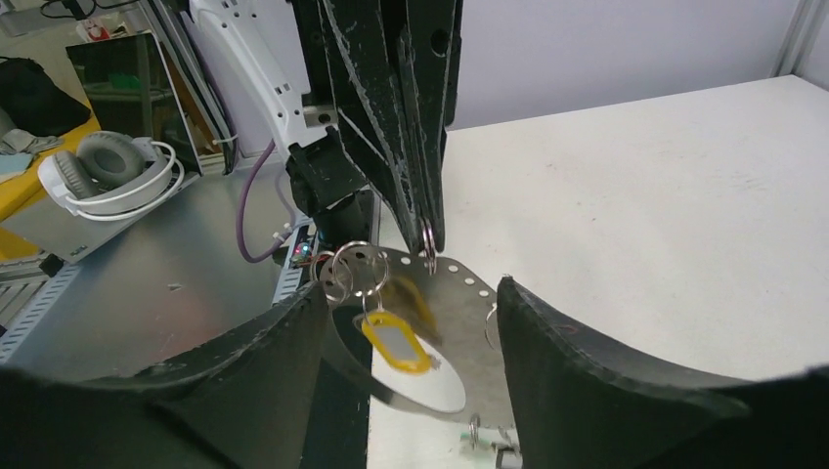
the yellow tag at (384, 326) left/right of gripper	Left.
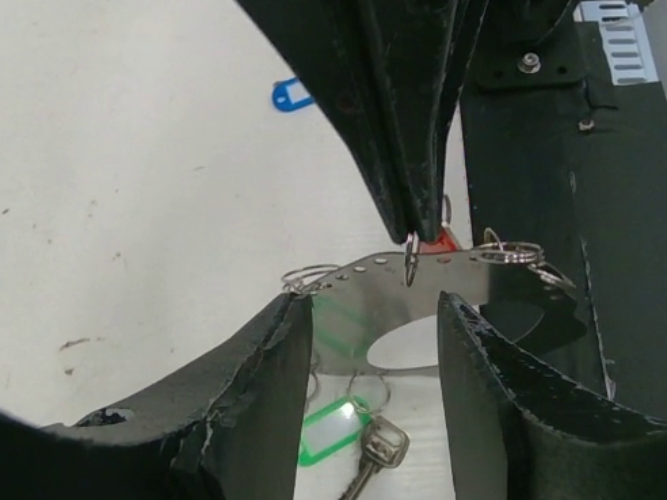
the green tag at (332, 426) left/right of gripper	Left.
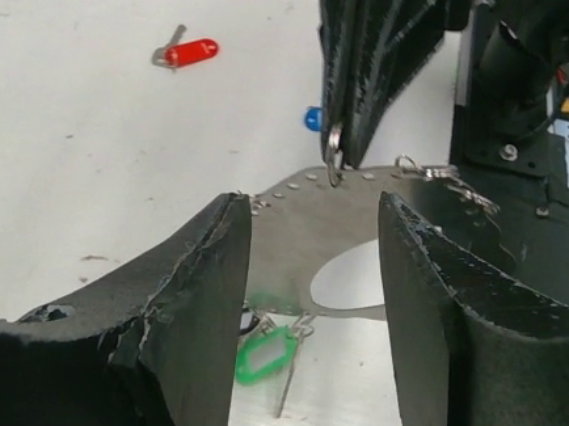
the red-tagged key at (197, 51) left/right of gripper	Left.
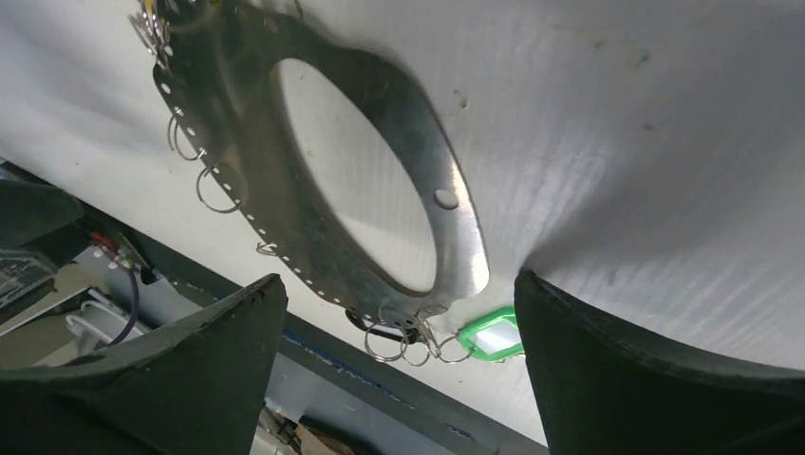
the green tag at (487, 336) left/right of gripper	Right.
